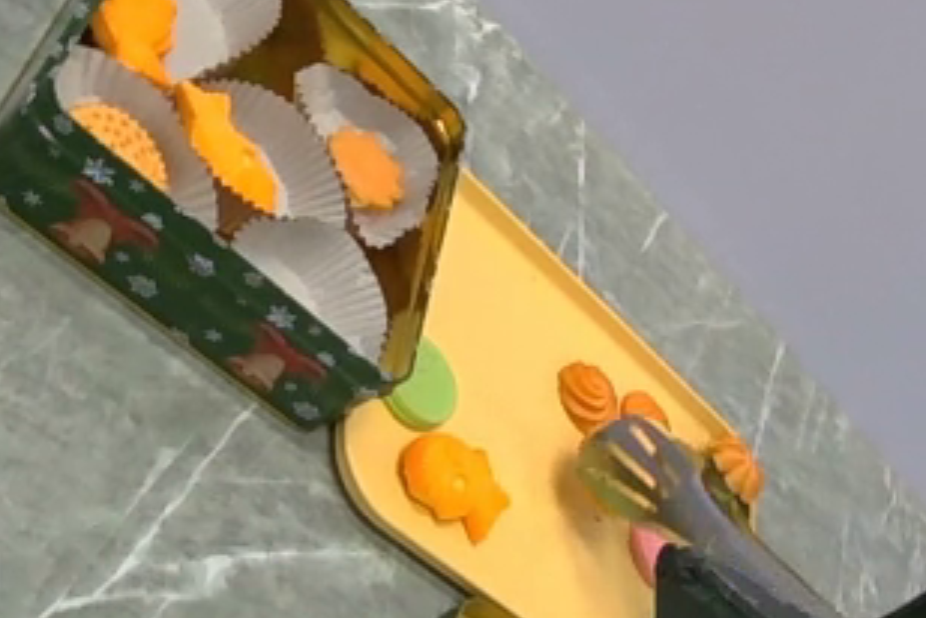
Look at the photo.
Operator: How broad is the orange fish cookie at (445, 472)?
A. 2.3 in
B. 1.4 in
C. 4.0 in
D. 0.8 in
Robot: B
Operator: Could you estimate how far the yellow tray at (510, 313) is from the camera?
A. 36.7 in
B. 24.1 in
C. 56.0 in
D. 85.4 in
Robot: B
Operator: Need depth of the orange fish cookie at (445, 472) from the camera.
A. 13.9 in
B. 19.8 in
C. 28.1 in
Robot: B
